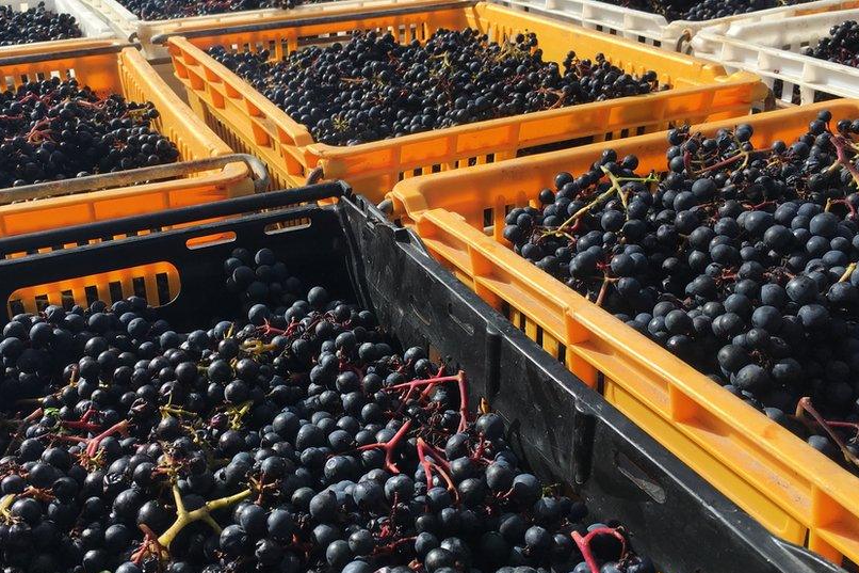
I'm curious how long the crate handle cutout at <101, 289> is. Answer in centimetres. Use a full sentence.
Based on the photo, the length of the crate handle cutout at <101, 289> is estimated at 10.2 cm.
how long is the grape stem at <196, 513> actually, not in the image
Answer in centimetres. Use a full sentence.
At its longest, the grape stem at <196, 513> measures roughly 4.5 cm.
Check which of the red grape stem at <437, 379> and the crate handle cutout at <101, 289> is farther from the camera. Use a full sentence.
Depth comparison of the red grape stem at <437, 379> and the crate handle cutout at <101, 289>: the farther is the crate handle cutout.
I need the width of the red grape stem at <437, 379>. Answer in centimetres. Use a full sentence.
The red grape stem at <437, 379> has a width of 3.7 cm.
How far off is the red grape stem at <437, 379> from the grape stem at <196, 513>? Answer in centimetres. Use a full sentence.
The distance of the grape stem at <196, 513> from the red grape stem at <437, 379> is about 14.5 cm.
